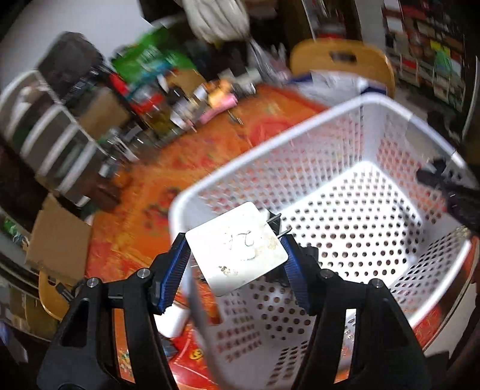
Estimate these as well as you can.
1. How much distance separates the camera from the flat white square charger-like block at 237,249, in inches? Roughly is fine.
From the viewpoint of this photo, the flat white square charger-like block at 237,249 is 4 inches away.
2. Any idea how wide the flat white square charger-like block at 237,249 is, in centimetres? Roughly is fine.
From the image, the width of the flat white square charger-like block at 237,249 is estimated at 5 centimetres.
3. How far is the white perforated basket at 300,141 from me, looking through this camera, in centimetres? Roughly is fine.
The depth of the white perforated basket at 300,141 is 22 centimetres.
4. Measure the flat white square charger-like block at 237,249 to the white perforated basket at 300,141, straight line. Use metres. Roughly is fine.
The 3D distance between the flat white square charger-like block at 237,249 and the white perforated basket at 300,141 comes to 0.17 metres.
